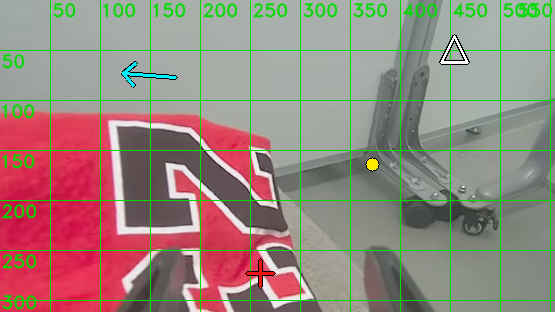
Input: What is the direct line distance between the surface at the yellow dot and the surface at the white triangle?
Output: around 29.5 cm
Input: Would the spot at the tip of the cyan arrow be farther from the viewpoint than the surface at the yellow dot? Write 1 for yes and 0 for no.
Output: 0
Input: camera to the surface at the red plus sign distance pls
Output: around 15.8 cm
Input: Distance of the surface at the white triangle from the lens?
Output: around 93.9 cm
